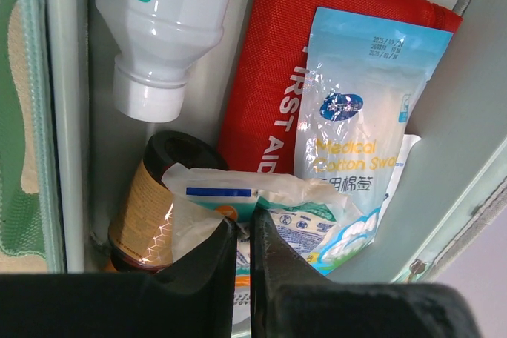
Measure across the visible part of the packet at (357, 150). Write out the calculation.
Real span ≈ 16.7 cm
Opposite edges: (334, 267), (384, 19)
Span in the image = sqrt((384 - 334)^2 + (267 - 19)^2) = 253 px
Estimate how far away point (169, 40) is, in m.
0.108
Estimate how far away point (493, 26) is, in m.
0.184
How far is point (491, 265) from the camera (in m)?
0.459
